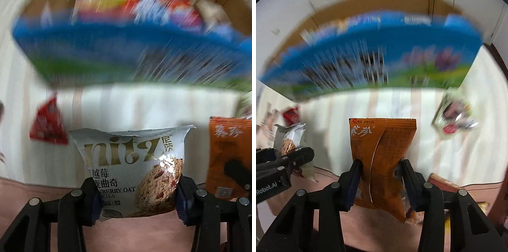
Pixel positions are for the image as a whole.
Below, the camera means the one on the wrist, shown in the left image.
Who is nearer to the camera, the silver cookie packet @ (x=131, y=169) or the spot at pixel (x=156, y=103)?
silver cookie packet @ (x=131, y=169)
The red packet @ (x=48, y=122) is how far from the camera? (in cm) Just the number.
17.4
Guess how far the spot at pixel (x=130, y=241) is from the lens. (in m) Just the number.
0.178
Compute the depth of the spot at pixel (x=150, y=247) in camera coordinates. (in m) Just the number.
0.177
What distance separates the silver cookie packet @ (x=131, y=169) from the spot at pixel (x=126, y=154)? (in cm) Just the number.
0.9
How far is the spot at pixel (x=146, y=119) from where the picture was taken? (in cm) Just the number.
17.8
